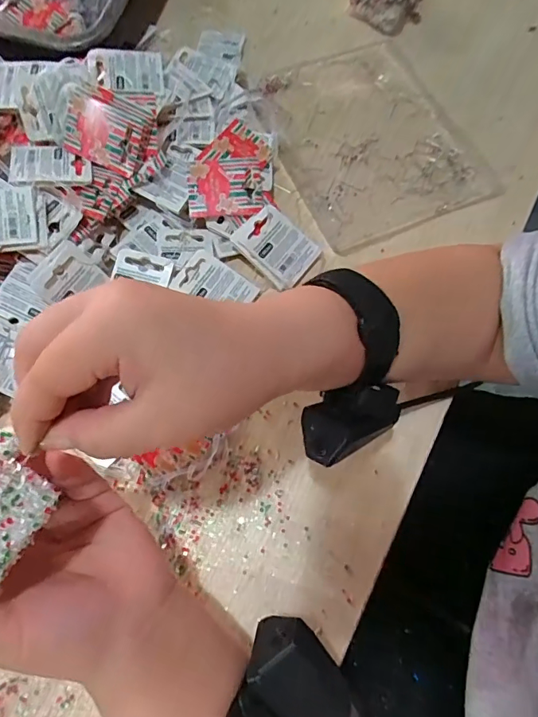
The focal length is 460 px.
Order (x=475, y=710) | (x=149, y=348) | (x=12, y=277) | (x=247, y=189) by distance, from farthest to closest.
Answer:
(x=247, y=189)
(x=12, y=277)
(x=475, y=710)
(x=149, y=348)

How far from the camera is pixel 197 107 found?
15.64 inches

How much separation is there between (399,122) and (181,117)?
211 mm

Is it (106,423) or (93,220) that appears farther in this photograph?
(93,220)

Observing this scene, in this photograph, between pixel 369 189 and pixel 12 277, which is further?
pixel 369 189

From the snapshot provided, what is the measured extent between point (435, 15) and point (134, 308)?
517 mm

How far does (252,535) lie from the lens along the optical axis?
1.020 ft

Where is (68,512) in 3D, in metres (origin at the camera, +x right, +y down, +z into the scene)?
(-0.104, 0.080, 0.236)

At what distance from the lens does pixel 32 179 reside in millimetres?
346

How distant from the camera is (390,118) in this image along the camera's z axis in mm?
452

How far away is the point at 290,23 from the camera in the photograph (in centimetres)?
49.6

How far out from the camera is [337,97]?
44.8cm

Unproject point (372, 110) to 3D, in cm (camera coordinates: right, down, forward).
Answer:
(9.9, -23.8, 44.7)

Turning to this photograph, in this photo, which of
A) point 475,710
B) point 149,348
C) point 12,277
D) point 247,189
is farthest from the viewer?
point 247,189

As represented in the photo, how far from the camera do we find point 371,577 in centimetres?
30.5

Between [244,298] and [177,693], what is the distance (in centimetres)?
25.6

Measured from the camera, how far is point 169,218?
1.247ft

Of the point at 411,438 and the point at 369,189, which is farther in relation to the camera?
the point at 369,189

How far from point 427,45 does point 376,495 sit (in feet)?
1.525

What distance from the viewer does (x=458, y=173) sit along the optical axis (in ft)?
1.384

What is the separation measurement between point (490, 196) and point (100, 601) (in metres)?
0.428

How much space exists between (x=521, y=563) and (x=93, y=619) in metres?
0.253

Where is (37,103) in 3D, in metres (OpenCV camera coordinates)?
(-0.181, -0.200, 0.358)
